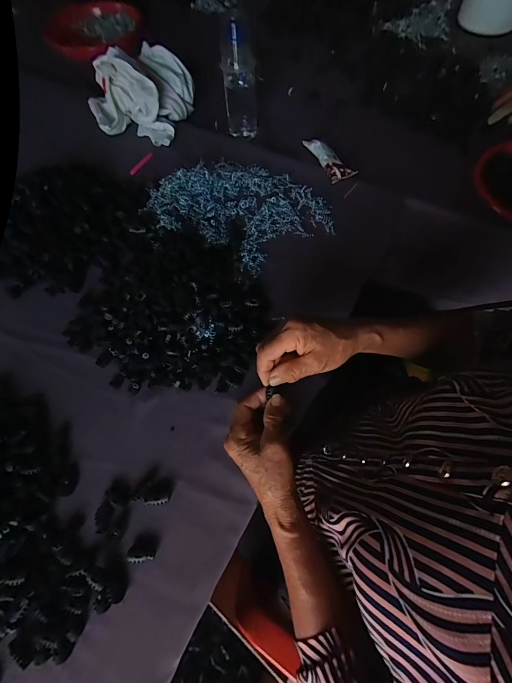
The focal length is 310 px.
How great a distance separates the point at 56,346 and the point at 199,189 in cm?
34.5

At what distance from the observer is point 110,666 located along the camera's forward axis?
298 millimetres

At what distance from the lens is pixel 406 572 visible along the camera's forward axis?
18.4 centimetres

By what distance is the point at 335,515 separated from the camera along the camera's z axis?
0.279 m

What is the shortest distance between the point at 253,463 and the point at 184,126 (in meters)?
0.664

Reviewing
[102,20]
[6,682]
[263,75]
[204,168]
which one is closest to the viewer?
[6,682]

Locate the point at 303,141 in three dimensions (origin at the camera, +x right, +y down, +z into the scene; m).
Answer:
(0.098, -0.406, 0.631)

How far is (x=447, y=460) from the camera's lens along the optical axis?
0.687 feet

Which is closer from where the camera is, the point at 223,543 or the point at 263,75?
the point at 223,543

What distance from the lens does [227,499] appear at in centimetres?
35.6

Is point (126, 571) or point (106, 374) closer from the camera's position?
point (126, 571)

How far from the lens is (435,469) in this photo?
212mm

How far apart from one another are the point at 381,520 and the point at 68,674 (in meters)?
0.339

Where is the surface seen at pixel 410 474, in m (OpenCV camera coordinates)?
(0.113, 0.097, 0.227)

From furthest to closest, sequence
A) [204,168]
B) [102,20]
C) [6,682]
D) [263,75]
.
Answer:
1. [102,20]
2. [263,75]
3. [204,168]
4. [6,682]

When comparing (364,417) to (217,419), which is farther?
(217,419)

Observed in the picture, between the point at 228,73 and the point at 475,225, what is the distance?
20.25 inches

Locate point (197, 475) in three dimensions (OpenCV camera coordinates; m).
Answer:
(-0.070, 0.159, 0.368)

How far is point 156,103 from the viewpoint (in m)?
0.581

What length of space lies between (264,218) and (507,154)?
48.3cm

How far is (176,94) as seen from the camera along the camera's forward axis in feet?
2.074

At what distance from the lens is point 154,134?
62.8 centimetres

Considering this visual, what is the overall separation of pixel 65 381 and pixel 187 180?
15.11 inches
